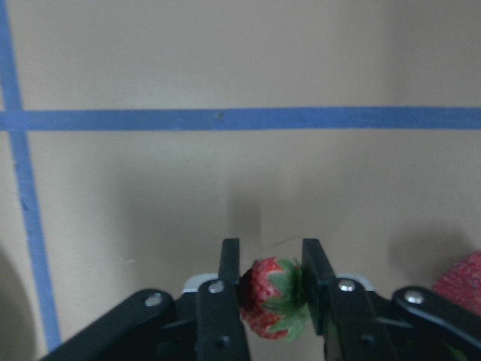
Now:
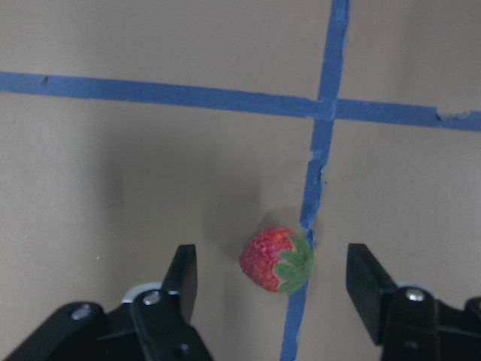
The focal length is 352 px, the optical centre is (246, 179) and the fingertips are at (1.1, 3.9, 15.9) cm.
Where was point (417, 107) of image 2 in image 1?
out of view
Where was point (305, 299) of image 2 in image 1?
out of view
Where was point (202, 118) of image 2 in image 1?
[389, 139]
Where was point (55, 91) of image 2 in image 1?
[231, 125]
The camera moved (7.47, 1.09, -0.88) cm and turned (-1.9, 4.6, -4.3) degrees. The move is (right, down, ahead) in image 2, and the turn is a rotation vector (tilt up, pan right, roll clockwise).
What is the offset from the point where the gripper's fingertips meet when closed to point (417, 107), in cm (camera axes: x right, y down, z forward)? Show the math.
Same point in image 1: out of view, so can't triangulate
Estimated depth ≈ 16.9 cm
Right of the camera = (x - centre x) · depth / focal length = (417 - 246) · 16.9 / 352 = 8.2 cm
Down from the camera = (y - centre y) · depth / focal length = (107 - 179) · 16.9 / 352 = -3.5 cm
Offset = (right, down, depth) - fingertips = (8.2, -3.5, 16.9) - (1.1, 3.9, 15.9) = (7.1, -7.4, 1.0) cm
Is that point where the fingertips would close? no
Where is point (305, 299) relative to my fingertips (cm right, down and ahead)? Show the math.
Same point in image 1: out of view, so can't triangulate
Estimated depth ≈ 19.7 cm
Right of the camera = (x - centre x) · depth / focal length = (305 - 246) · 19.7 / 352 = 3.3 cm
Down from the camera = (y - centre y) · depth / focal length = (299 - 179) · 19.7 / 352 = 6.7 cm
Offset = (right, down, depth) - fingertips = (3.3, 6.7, 19.7) - (1.1, 3.9, 15.9) = (2.2, 2.8, 3.8) cm
Is that point where the fingertips would close? no
